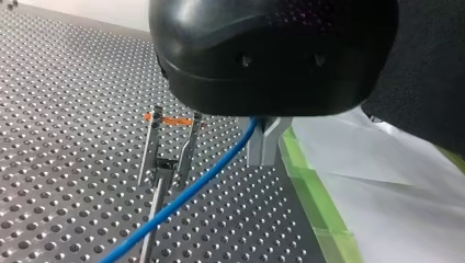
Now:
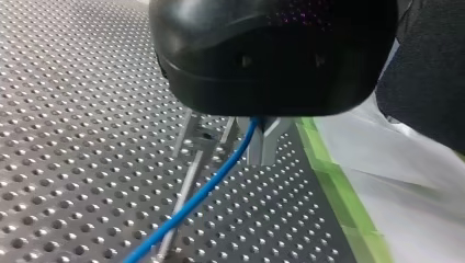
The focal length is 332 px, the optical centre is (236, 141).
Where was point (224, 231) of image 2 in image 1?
[200, 241]
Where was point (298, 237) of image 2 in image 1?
[270, 241]
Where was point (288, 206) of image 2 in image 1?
[263, 213]
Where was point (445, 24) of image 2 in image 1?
[416, 25]
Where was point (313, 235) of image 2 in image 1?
[284, 238]
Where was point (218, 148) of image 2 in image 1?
[175, 175]
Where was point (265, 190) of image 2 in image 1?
[242, 200]
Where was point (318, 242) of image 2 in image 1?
[289, 245]
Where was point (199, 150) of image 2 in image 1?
[158, 178]
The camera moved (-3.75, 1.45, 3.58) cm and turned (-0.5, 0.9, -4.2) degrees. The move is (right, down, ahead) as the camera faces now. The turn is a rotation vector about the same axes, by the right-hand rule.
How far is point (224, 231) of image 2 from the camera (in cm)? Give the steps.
Match in image 1: (200, 241)
Lens distortion: small
With the camera's turn undone = (200, 241) rotated by (0.5, -0.9, 4.2) degrees = (188, 235)
Parallax in x = 188 - 224 = -36 px
Pixels from centre = 188 - 236 = -48 px
Depth = (focal length * move right - pixels from centre * move ahead) / parallax = (332 * (-3.75) - (-48) * 3.58) / (-36) = (-1245 - (-171.84)) / (-36) = -1073.16 / (-36) = 29.8 cm
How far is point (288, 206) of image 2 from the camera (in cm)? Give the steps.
Match in image 1: (263, 213)
Lens distortion: small
With the camera's turn undone = (263, 213) rotated by (0.5, -0.9, 4.2) degrees = (252, 211)
Parallax in x = 252 - 288 = -36 px
Pixels from centre = 252 - 236 = 16 px
Depth = (focal length * move right - pixels from centre * move ahead) / parallax = (332 * (-3.75) - 16 * 3.58) / (-36) = (-1245 - 57.28) / (-36) = -1302.28 / (-36) = 36.2 cm
